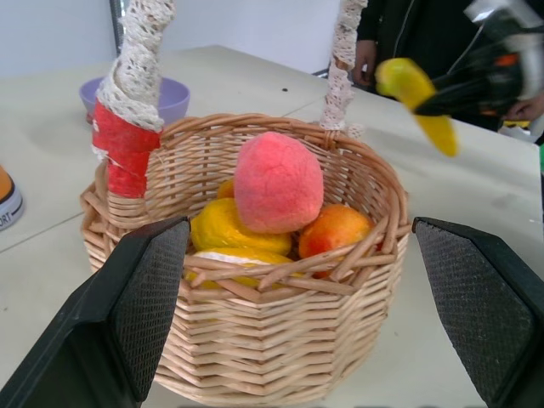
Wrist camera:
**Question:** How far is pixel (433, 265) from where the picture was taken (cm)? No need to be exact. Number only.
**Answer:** 9

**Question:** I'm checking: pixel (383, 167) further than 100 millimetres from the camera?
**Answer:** yes

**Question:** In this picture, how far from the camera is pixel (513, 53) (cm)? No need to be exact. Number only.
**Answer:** 26

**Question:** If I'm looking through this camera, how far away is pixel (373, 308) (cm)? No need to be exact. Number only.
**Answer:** 17

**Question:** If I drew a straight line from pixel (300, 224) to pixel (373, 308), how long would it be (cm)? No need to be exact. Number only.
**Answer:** 7

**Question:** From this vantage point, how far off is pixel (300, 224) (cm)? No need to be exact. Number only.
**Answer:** 22

